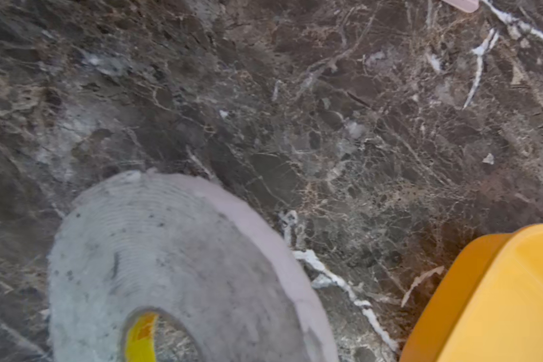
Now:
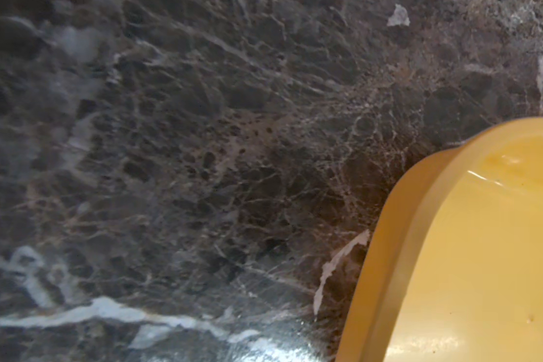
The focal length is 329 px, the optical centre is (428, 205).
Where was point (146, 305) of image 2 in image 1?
[327, 263]
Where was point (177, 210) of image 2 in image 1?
[360, 218]
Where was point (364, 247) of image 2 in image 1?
[439, 276]
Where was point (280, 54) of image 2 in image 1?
[431, 159]
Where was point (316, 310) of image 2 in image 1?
[402, 304]
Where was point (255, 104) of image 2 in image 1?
[412, 179]
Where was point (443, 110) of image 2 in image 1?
[498, 212]
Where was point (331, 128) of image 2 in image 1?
[442, 203]
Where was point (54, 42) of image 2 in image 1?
[347, 126]
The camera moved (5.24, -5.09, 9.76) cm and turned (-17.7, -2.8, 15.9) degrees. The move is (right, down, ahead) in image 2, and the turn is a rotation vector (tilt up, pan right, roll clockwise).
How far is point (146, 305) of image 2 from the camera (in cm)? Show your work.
Same point in image 1: (327, 263)
Lens distortion: small, but non-square pixels can throw off triangulation
Estimated depth: about 12.2 cm
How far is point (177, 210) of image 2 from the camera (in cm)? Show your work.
Same point in image 1: (360, 218)
Lens distortion: small
Corrected for the turn = (360, 218) rotated by (17.7, 2.8, -15.9) degrees = (367, 133)
Shift in x = 367 - 177 = 190 px
Pixels from centre = 367 - 428 = -61 px
Depth = (focal length * move right - pixels from centre * move ahead) / shift = (329 * 5.24 - (-61) * 9.76) / 190 = (1723.96 - (-595.36)) / 190 = 2319.32 / 190 = 12.2 cm
